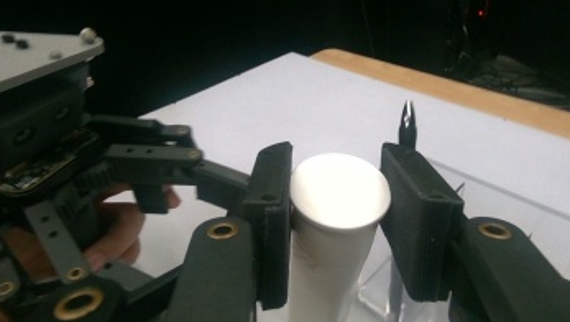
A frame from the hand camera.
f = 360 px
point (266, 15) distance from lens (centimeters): 121.1
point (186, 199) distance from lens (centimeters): 37.9
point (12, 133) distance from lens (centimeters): 15.7
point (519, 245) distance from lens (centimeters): 6.3
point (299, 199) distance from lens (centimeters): 8.9
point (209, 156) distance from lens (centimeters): 43.4
